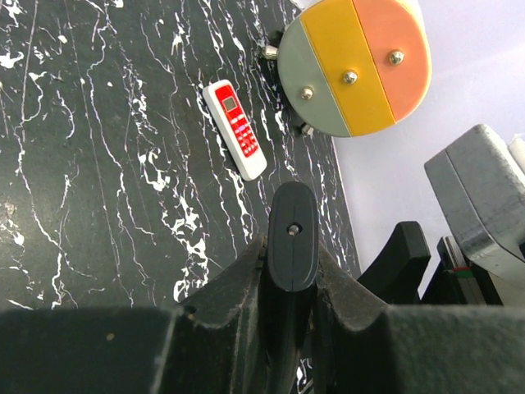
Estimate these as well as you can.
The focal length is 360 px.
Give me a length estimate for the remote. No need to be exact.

0.13 meters.

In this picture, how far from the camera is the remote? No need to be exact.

0.45 meters.

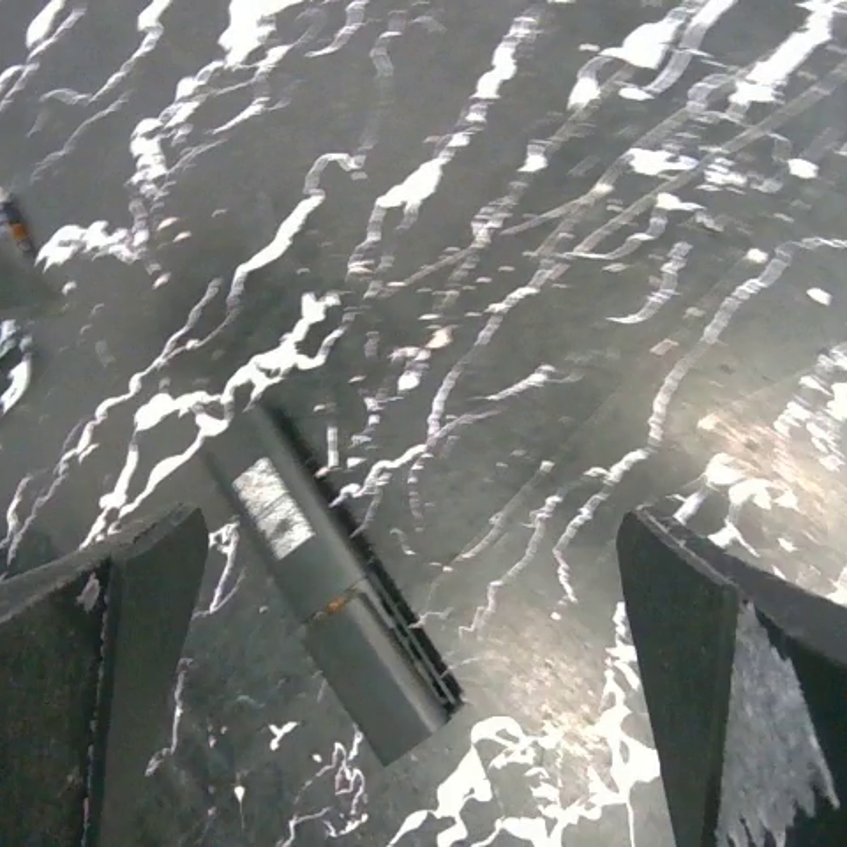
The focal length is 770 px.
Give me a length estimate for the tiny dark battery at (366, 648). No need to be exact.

0.15 meters.

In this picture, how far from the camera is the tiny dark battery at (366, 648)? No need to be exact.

0.31 meters.

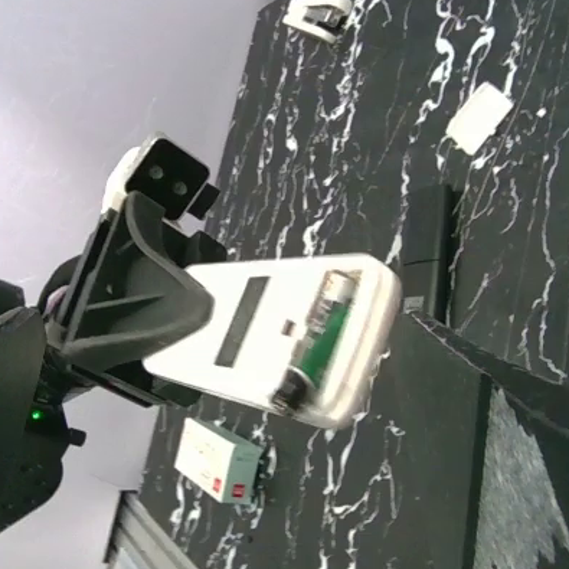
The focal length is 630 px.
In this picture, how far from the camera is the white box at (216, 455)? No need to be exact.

0.61 meters.

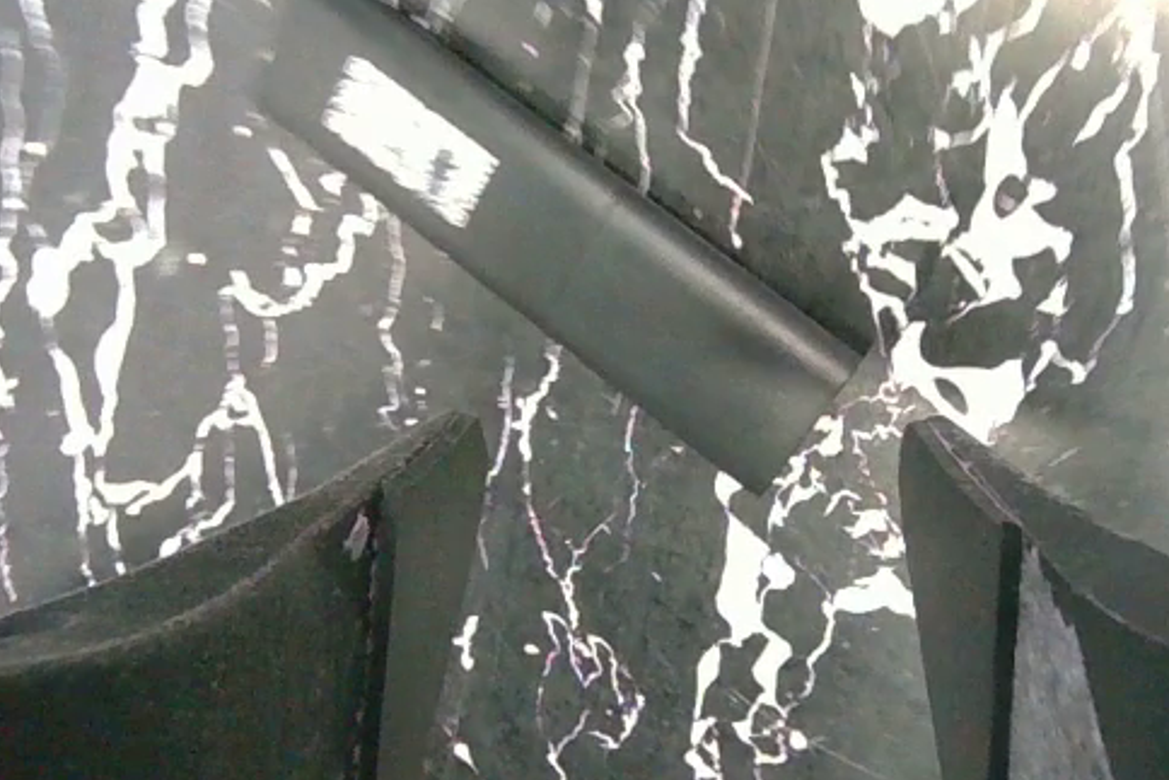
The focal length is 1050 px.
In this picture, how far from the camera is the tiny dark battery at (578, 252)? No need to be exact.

0.23 meters.

